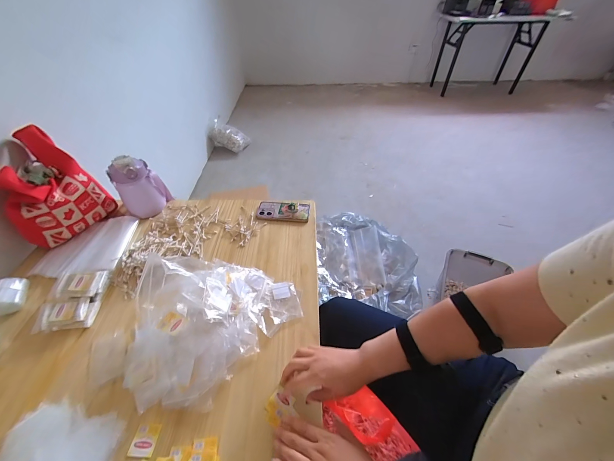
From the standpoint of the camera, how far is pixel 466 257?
1111 millimetres

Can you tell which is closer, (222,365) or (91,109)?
(222,365)

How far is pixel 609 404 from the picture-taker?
0.535 feet

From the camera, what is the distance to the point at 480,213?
1602 mm

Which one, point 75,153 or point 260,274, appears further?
point 75,153

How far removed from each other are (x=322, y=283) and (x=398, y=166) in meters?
1.28

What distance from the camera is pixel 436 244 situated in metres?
1.50

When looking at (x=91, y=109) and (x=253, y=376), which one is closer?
(x=253, y=376)

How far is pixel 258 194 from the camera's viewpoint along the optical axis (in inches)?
70.70

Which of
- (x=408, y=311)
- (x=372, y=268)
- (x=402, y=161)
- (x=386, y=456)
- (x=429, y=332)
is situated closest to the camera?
(x=429, y=332)

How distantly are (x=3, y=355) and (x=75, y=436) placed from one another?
10.40 inches

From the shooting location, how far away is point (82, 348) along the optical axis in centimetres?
51.8

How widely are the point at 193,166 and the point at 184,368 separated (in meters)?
1.64

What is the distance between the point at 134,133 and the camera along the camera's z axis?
5.288ft

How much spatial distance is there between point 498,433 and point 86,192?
3.173 feet

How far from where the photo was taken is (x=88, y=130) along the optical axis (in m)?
1.52

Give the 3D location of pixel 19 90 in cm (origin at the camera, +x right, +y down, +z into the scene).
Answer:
(-139.0, -67.5, 125.8)

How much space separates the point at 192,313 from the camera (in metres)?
0.51

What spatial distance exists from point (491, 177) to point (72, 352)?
2.36 meters

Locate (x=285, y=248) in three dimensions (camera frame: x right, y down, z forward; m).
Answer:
(-0.061, 0.051, 0.727)

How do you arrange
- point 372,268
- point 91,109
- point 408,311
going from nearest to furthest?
point 408,311, point 372,268, point 91,109

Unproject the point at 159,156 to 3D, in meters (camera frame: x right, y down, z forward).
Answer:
(-0.976, -0.489, 1.724)

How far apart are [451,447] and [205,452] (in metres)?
0.40
